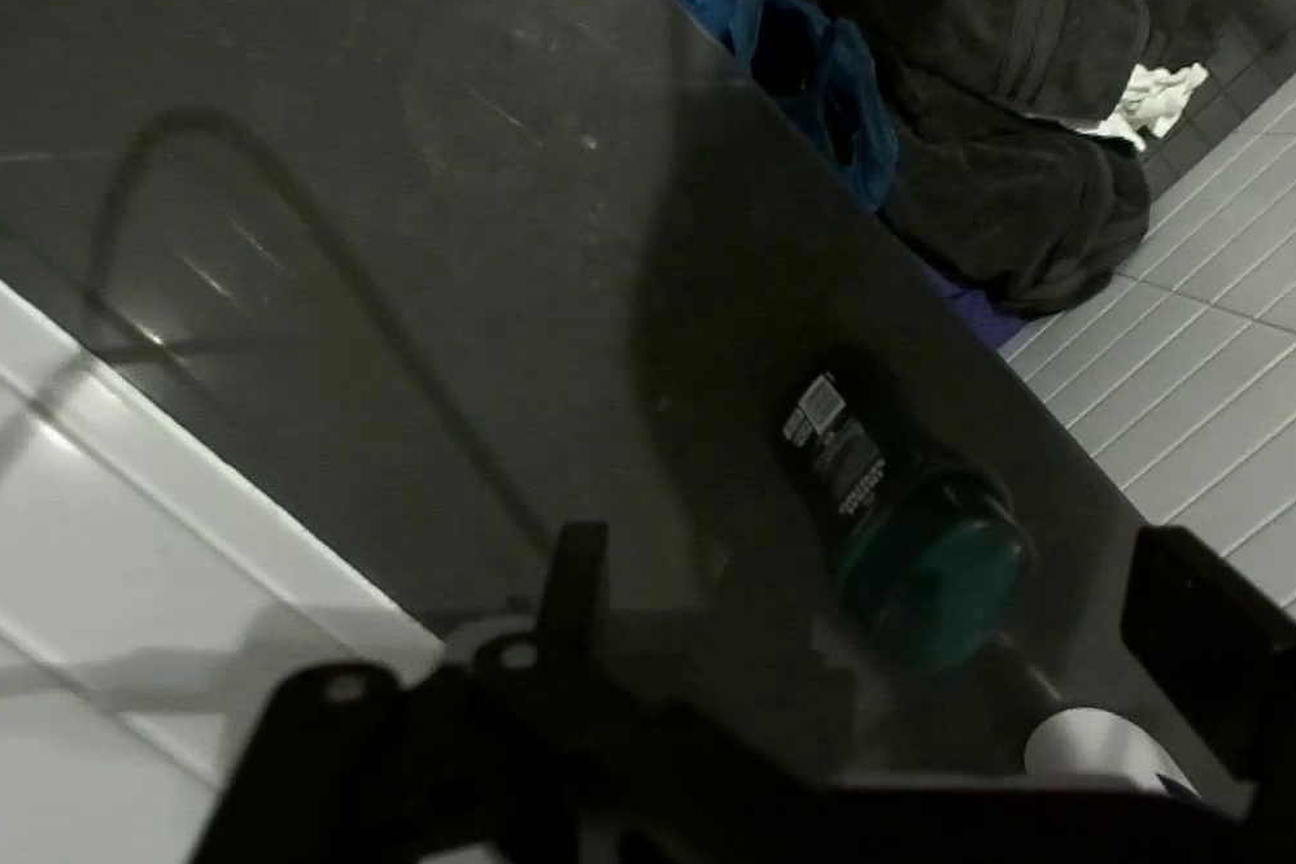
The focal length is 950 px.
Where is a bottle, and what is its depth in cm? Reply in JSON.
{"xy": [926, 545], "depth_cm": 19.8}
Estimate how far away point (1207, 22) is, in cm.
121.2
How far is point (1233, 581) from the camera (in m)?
0.135
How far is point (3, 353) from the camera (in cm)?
28.8
